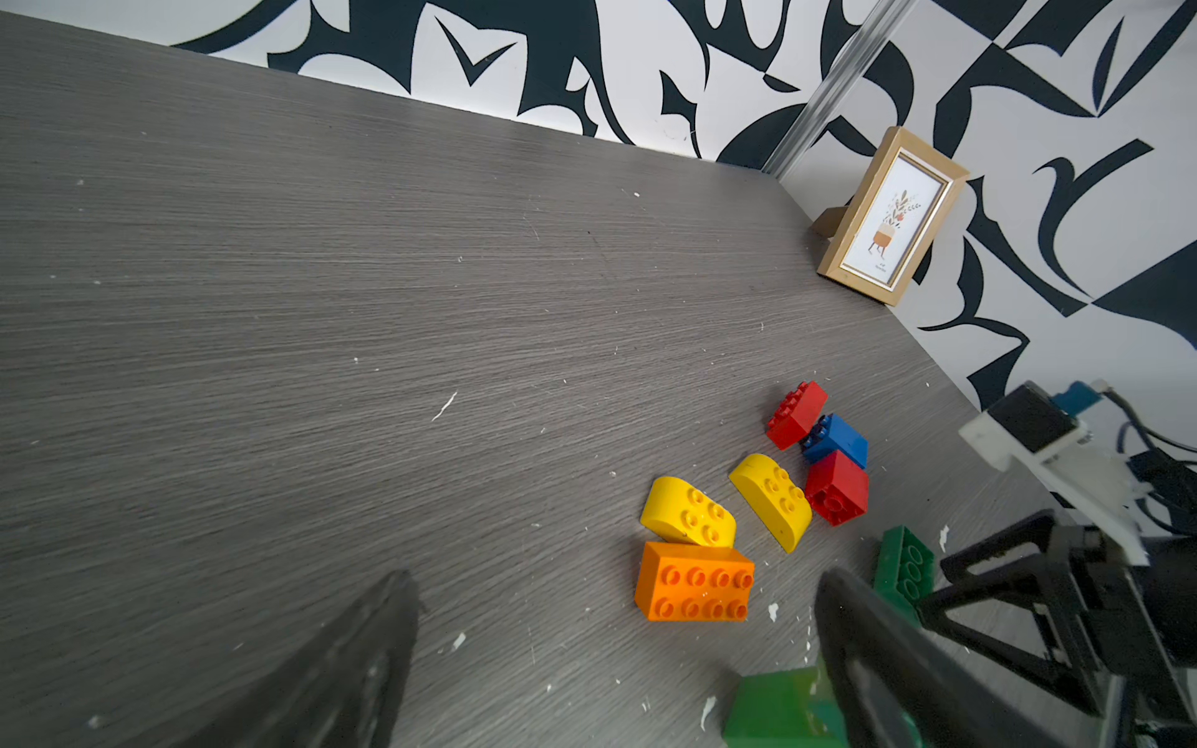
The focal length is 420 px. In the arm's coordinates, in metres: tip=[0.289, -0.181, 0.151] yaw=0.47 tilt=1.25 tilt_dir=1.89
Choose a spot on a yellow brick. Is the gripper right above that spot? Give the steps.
Yellow brick: at (687, 514)
Going straight down, the gripper lands at: (484, 684)
Gap right in the image: about 0.103 m
Gap up in the image: about 0.081 m
Image right, in the arm's axes = (cos(yaw), sin(yaw)) = (cos(0.47), sin(0.47)) = (0.892, 0.453)
Image up, in the arm's axes = (-sin(yaw), cos(yaw)) = (-0.453, 0.892)
Move = gap right * image right + gap up * image up = 0.103 * (0.892, 0.453) + 0.081 * (-0.453, 0.892) = (0.055, 0.119) m
New position = tip + move = (0.289, -0.181) + (0.055, 0.119) = (0.344, -0.062) m
Length of the move = sqrt(0.055^2 + 0.119^2) = 0.131 m
Lined up (within 0.02 m)? 0.131 >= 0.02, so no
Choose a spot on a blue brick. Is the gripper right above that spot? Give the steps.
Blue brick: at (836, 441)
Going straight down, the gripper lands at: (484, 684)
Gap right in the image: about 0.251 m
Gap up in the image: about 0.162 m
Image right, in the arm's axes = (cos(yaw), sin(yaw)) = (cos(0.47), sin(0.47)) = (0.892, 0.453)
Image up, in the arm's axes = (-sin(yaw), cos(yaw)) = (-0.453, 0.892)
Move = gap right * image right + gap up * image up = 0.251 * (0.892, 0.453) + 0.162 * (-0.453, 0.892) = (0.151, 0.258) m
New position = tip + move = (0.289, -0.181) + (0.151, 0.258) = (0.440, 0.077) m
Length of the move = sqrt(0.151^2 + 0.258^2) = 0.299 m
Lined up (within 0.02 m)? 0.299 >= 0.02, so no
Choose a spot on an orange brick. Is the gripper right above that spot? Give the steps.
Orange brick: at (695, 582)
Going straight down, the gripper lands at: (484, 684)
Gap right in the image: about 0.099 m
Gap up in the image: about 0.043 m
Image right, in the arm's axes = (cos(yaw), sin(yaw)) = (cos(0.47), sin(0.47)) = (0.892, 0.453)
Image up, in the arm's axes = (-sin(yaw), cos(yaw)) = (-0.453, 0.892)
Move = gap right * image right + gap up * image up = 0.099 * (0.892, 0.453) + 0.043 * (-0.453, 0.892) = (0.069, 0.083) m
New position = tip + move = (0.289, -0.181) + (0.069, 0.083) = (0.358, -0.098) m
Length of the move = sqrt(0.069^2 + 0.083^2) = 0.108 m
Lined up (within 0.02 m)? 0.108 >= 0.02, so no
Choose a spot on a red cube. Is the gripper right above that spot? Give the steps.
Red cube: at (836, 486)
Going straight down, the gripper lands at: (484, 684)
Gap right in the image: about 0.233 m
Gap up in the image: about 0.121 m
Image right, in the arm's axes = (cos(yaw), sin(yaw)) = (cos(0.47), sin(0.47)) = (0.892, 0.453)
Image up, in the arm's axes = (-sin(yaw), cos(yaw)) = (-0.453, 0.892)
Move = gap right * image right + gap up * image up = 0.233 * (0.892, 0.453) + 0.121 * (-0.453, 0.892) = (0.153, 0.213) m
New position = tip + move = (0.289, -0.181) + (0.153, 0.213) = (0.442, 0.032) m
Length of the move = sqrt(0.153^2 + 0.213^2) = 0.262 m
Lined up (within 0.02 m)? 0.262 >= 0.02, so no
